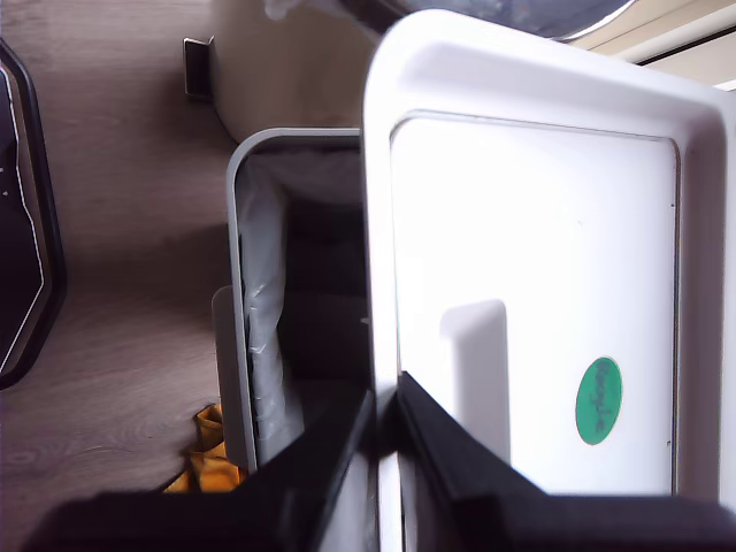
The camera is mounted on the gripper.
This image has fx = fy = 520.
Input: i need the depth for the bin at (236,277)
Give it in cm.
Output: 22.8 cm
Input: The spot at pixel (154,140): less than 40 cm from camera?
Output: no
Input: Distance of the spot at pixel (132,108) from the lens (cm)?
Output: 82.8 cm
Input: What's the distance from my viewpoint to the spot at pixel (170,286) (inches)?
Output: 33.7 in
